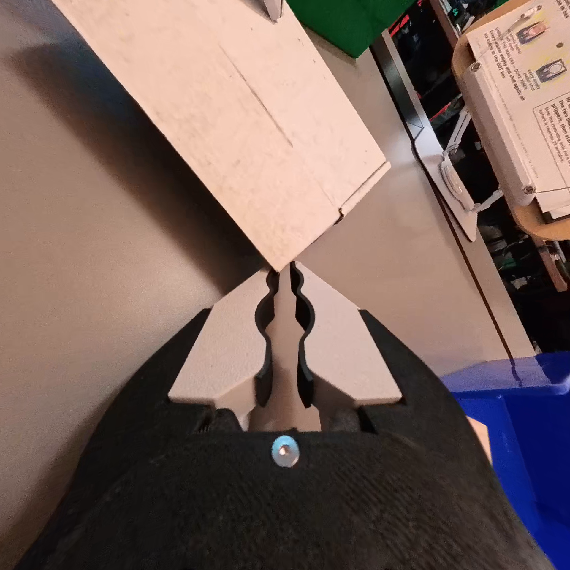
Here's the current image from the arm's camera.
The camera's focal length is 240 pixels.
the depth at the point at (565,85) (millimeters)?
306
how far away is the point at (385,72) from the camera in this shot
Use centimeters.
44.3
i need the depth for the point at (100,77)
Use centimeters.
13.2
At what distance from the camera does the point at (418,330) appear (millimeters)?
256
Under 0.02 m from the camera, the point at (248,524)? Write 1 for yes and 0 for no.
0
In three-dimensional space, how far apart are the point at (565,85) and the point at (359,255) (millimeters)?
374
